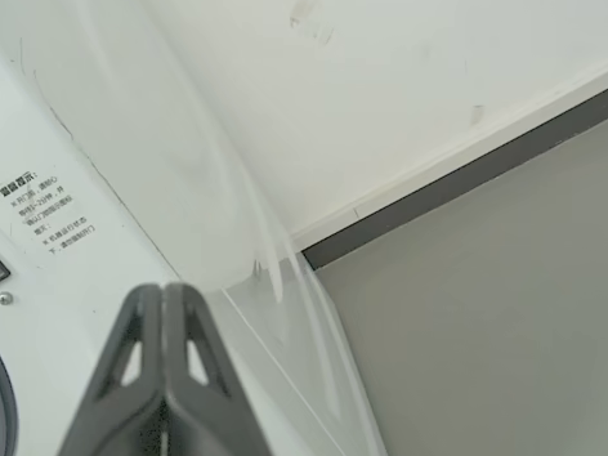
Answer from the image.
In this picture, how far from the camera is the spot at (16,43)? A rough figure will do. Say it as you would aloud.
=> Two hundred ninety-six millimetres
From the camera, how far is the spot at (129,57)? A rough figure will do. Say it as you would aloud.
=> Five hundred thirty-five millimetres
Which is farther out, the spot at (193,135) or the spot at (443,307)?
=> The spot at (443,307)
